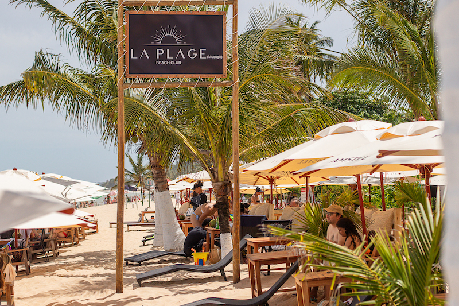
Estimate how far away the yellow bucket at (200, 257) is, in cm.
765.6
